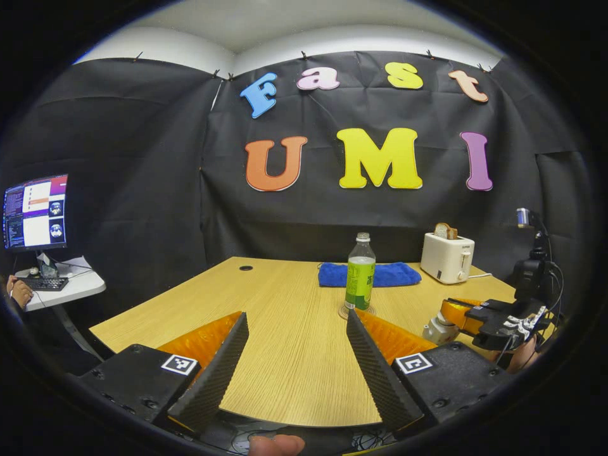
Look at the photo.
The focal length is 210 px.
The point at x=306, y=146 lies at roughly 82 centimetres from the camera.
Seen from the camera, the point at x=137, y=268 lies at a depth of 62 centimetres.
Measured point to point, the point at x=449, y=316 and the point at x=282, y=107 are 109 centimetres apart.
The distance from the camera to the point at x=143, y=130 comes out to 58 centimetres.
The real-world distance between the point at x=137, y=268 and the point at x=306, y=146 is approximately 94 centimetres.
Measured from the camera, the point at x=449, y=316 is 21 centimetres away.
The point at x=282, y=107 is more remote from the camera than the point at x=149, y=291 by 20 centimetres.
As the crow flies, the point at x=267, y=147 to the point at x=143, y=130 is 61 centimetres.
